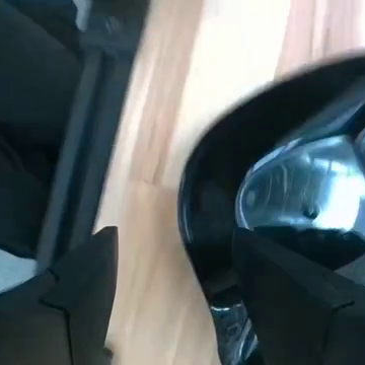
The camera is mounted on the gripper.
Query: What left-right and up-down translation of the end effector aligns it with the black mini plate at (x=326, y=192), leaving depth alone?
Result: right: 48 mm, up: 16 mm
